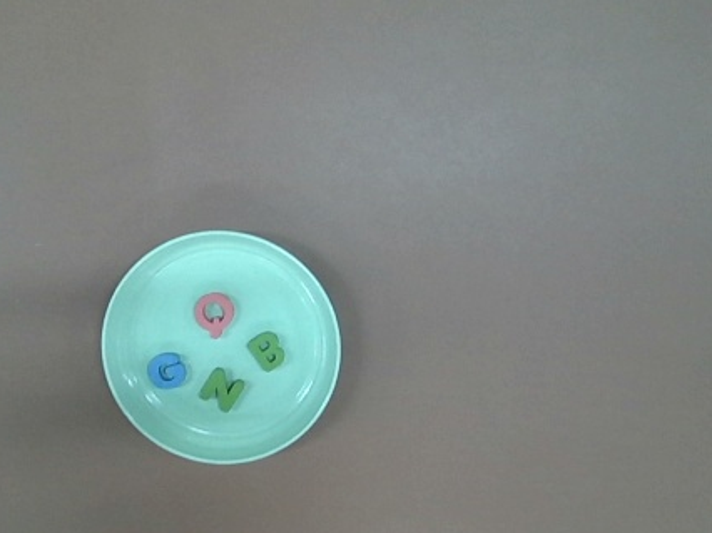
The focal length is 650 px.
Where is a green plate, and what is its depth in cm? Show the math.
Position in the image: (226, 376)
Opposite edges: (102, 347), (340, 347)
Apparent span = 340 - 102 = 238 px
True span ~ 19.7 cm
Distance = focal length * true span / apparent span = 650 * 19.7 / 238 = 53.8 cm
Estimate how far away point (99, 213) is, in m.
0.541
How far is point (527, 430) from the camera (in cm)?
57.6
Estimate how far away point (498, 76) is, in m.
0.516
